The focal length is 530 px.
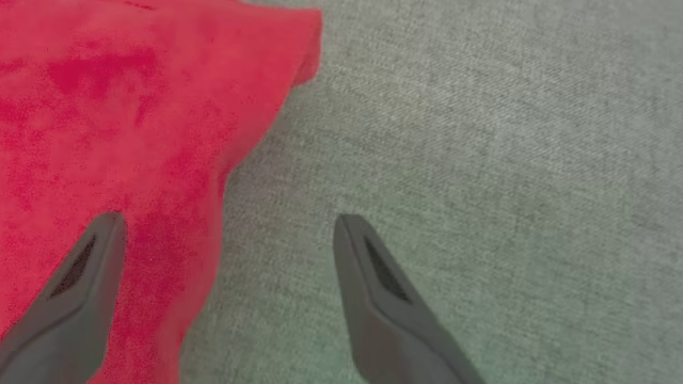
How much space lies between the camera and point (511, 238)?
0.16 m

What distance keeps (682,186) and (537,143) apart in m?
0.04

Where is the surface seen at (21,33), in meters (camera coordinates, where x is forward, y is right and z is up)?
(0.125, -0.085, 0.042)

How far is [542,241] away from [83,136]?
0.13 m

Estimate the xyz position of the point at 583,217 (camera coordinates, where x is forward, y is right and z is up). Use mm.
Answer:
(170, 67, -6)

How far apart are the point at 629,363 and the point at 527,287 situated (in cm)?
3.2

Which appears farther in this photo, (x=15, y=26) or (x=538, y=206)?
(x=538, y=206)

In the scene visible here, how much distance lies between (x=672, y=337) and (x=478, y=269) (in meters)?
0.06

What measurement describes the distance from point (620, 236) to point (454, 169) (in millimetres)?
50

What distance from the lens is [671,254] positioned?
0.572 ft

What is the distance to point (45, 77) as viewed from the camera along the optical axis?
0.13 metres

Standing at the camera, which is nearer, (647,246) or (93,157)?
(93,157)

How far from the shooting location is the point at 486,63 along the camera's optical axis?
17.5 cm

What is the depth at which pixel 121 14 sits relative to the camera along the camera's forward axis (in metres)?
0.13

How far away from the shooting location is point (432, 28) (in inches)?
6.86

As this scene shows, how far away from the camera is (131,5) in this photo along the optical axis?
0.439ft

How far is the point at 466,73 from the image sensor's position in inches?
6.78

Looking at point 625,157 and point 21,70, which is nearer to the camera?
point 21,70

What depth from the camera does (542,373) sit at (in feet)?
0.51

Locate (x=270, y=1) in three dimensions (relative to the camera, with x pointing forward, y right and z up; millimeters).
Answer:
(162, -21, 59)

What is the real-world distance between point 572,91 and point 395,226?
0.241ft
